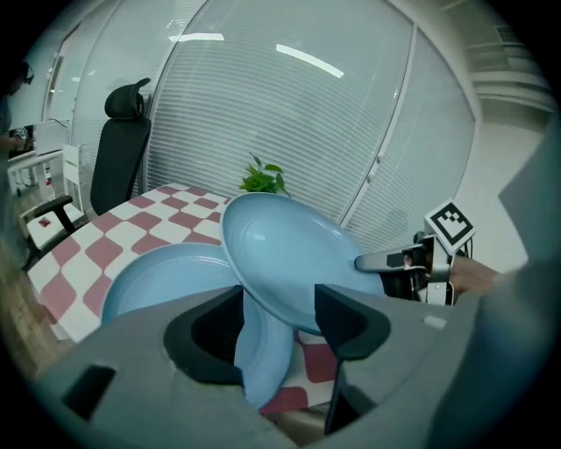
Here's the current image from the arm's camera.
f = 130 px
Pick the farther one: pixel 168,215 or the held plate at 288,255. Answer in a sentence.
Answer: Given pixel 168,215 and the held plate at 288,255, the farther one from the lens is pixel 168,215.
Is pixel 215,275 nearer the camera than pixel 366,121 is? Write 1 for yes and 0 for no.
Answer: 1
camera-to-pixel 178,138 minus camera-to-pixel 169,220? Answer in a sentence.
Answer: Pixel 178,138 sits deeper in the scene than pixel 169,220, by 14.8 cm.
